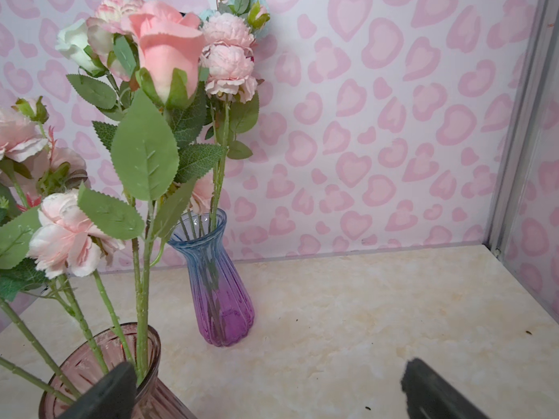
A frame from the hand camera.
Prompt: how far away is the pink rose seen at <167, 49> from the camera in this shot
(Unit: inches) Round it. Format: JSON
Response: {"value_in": 7}

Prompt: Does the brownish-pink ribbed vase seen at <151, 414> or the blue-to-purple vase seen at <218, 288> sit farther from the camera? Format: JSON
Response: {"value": "blue-to-purple vase"}

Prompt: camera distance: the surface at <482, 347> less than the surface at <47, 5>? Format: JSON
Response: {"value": true}

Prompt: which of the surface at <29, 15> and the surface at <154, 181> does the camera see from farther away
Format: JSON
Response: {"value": "surface at <29, 15>"}

